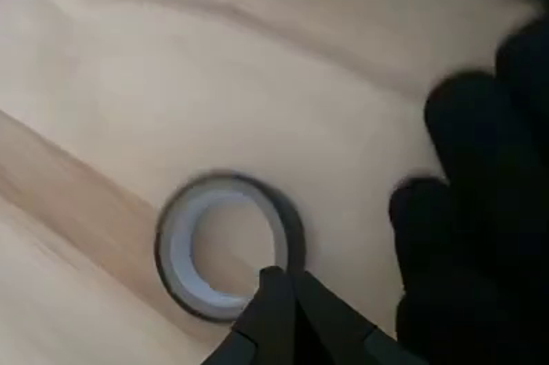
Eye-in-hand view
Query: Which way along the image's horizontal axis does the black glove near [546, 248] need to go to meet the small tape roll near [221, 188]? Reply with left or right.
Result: left
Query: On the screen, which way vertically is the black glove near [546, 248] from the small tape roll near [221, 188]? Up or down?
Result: down
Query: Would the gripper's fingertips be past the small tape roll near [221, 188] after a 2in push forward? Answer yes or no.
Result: yes
